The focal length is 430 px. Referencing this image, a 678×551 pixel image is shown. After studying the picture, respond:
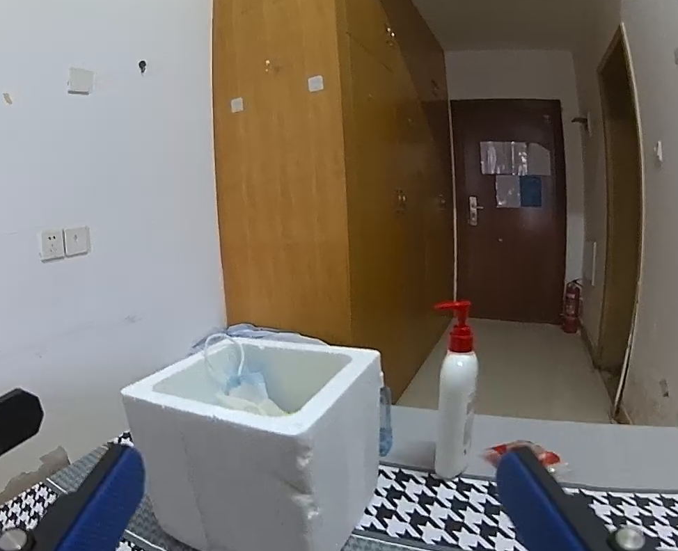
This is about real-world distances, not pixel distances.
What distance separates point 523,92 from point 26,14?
3707 millimetres

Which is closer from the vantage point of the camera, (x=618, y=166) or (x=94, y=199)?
(x=94, y=199)

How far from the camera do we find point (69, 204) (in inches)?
43.43

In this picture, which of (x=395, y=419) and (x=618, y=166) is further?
(x=618, y=166)

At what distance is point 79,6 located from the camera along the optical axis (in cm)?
101.2

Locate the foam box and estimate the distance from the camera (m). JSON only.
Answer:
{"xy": [257, 465], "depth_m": 0.269}

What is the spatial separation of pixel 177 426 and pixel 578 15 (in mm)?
3492

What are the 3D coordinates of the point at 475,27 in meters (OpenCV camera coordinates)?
(1.126, -2.076, 2.974)

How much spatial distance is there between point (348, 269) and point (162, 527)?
1.275 meters

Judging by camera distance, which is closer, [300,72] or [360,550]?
[360,550]

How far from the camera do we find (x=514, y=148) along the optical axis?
3.492 metres

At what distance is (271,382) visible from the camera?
442 millimetres

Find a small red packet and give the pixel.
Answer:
(548, 458)

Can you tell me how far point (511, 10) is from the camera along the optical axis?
2529 millimetres

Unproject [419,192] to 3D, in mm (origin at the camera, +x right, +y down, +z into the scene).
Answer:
(489, -512, 2545)

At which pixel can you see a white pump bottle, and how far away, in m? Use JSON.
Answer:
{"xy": [456, 402], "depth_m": 0.418}

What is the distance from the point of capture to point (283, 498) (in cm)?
26.6

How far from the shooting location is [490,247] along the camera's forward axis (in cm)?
371.6

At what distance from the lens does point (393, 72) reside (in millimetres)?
2080

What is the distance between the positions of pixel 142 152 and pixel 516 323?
3376 millimetres
